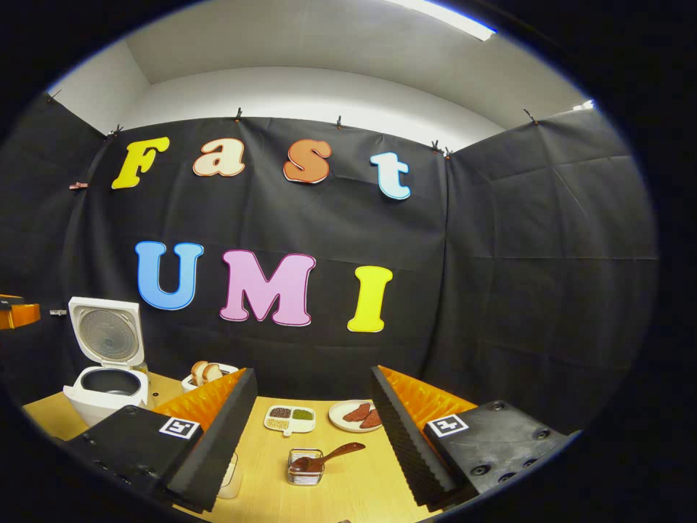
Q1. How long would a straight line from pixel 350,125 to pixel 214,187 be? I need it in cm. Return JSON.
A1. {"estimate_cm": 88.9}

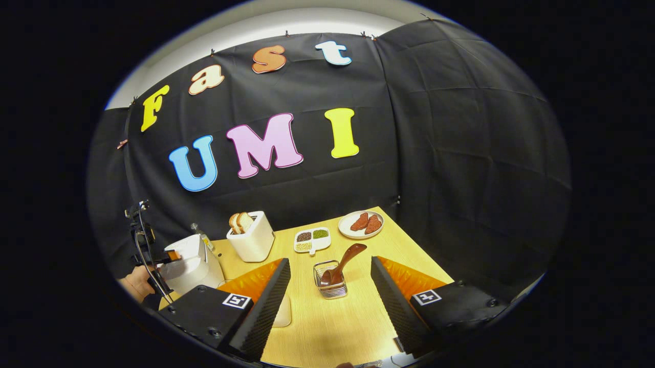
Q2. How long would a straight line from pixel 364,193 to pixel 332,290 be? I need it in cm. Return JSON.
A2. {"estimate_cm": 69.2}

